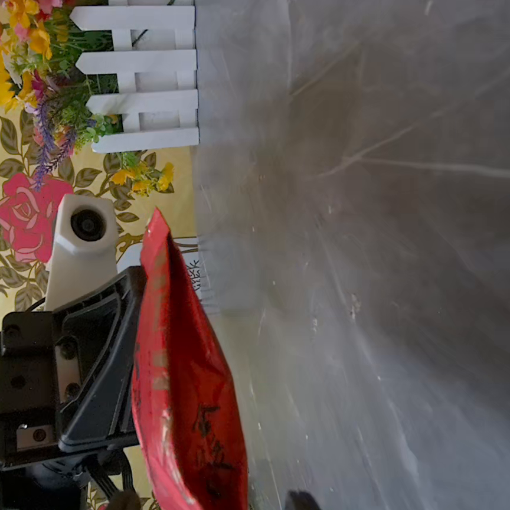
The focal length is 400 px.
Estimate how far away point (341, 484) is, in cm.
18.8
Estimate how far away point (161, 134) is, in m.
0.447
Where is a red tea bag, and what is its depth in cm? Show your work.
Location: (186, 410)
Opposite edges: (137, 431), (239, 412)
Size in the image = √((239 - 137)² + (431 - 412)²) = 104 px
Actual size ≈ 2.9 cm
Depth = focal length × actual size / size in the image = 400 × 2.9 / 104 = 11.2 cm
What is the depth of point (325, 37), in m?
0.162
